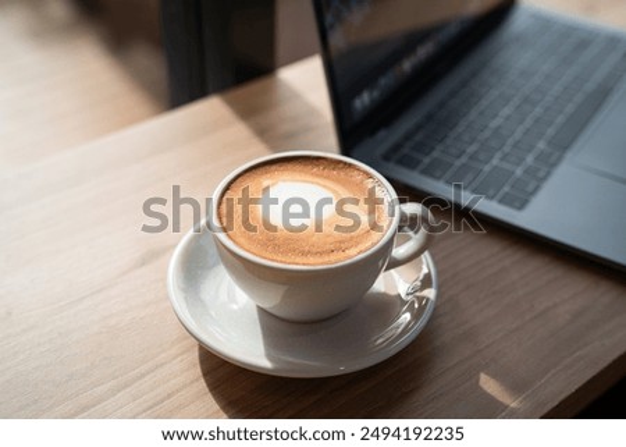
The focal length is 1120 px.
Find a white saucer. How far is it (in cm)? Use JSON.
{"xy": [295, 340], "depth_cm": 62.0}
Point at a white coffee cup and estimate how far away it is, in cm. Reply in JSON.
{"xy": [320, 279], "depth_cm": 58.8}
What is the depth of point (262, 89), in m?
0.84
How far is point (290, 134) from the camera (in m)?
0.80
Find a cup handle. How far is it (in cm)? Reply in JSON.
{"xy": [415, 231], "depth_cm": 65.0}
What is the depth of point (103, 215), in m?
0.72
